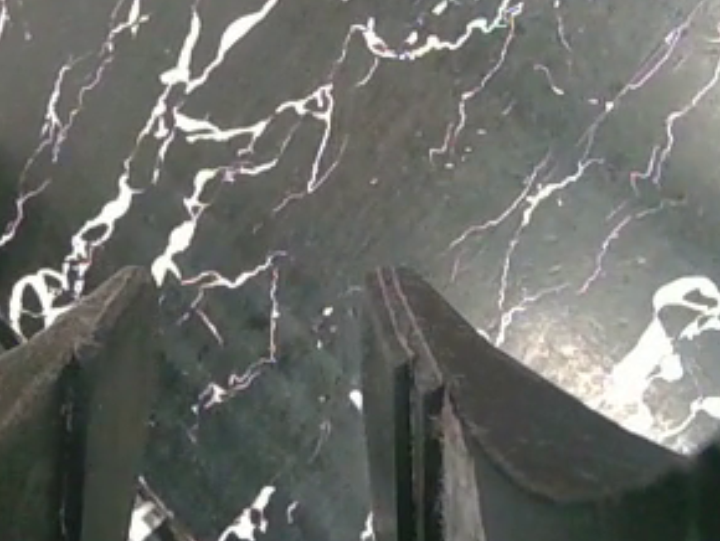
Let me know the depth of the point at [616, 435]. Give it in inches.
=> ~3.3 inches
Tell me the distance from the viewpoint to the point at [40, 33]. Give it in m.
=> ~0.415 metres
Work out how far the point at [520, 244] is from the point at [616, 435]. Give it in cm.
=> ~26.3 centimetres
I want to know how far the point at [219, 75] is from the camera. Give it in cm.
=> ~38.3 centimetres
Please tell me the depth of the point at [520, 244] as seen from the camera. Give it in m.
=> ~0.344 metres
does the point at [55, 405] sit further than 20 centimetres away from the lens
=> no
